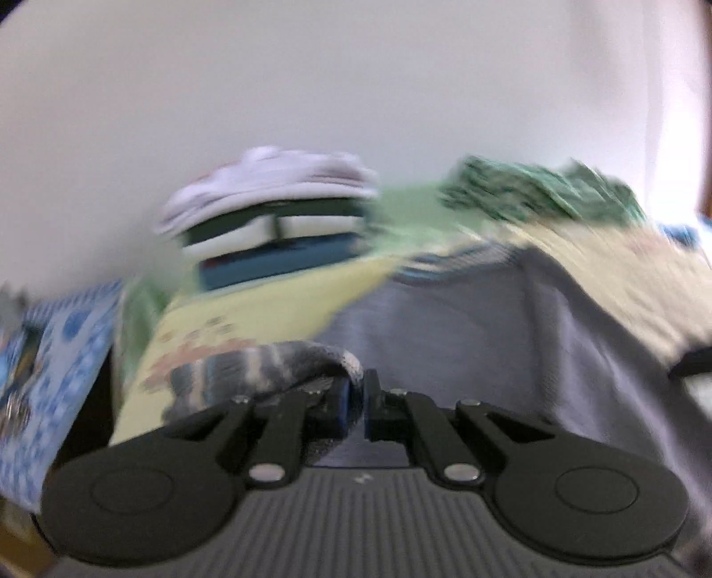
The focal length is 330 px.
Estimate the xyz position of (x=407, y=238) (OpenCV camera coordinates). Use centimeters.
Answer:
(5.6, -7.9, 45.1)

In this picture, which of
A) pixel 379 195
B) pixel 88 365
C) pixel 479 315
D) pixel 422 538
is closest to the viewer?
pixel 422 538

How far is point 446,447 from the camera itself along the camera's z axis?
0.226 feet

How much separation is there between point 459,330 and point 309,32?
51.3 centimetres

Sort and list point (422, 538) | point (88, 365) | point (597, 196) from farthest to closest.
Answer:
1. point (597, 196)
2. point (88, 365)
3. point (422, 538)

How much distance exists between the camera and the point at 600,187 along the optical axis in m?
0.436

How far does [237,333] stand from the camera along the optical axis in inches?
12.68

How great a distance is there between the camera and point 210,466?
0.187 ft

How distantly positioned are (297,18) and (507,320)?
0.545m

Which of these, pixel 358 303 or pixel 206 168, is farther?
pixel 206 168

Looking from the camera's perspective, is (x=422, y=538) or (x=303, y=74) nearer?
(x=422, y=538)

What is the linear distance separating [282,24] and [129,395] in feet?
1.869

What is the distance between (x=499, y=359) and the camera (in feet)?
0.778

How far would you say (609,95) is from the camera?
0.532m

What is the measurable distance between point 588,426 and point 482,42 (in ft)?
2.081

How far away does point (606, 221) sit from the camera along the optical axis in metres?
0.429

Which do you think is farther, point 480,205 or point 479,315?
point 480,205

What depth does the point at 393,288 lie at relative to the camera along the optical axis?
1.083 ft

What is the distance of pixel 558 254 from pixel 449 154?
0.316m

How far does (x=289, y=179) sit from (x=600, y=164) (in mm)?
765

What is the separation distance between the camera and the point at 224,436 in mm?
69

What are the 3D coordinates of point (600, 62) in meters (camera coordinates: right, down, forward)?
(0.553, -0.553, 0.481)

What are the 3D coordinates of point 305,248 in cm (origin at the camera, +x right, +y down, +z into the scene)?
(-7.4, -5.8, 39.1)
